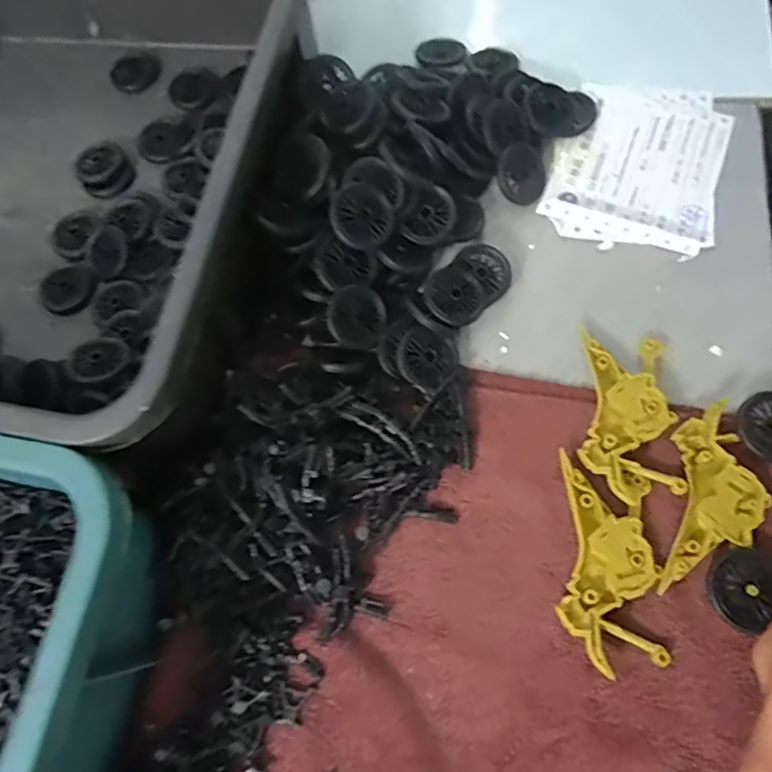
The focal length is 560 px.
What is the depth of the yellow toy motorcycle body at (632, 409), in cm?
31.4
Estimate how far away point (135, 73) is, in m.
0.45
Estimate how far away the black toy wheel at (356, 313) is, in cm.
33.2
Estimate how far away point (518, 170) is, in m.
0.37
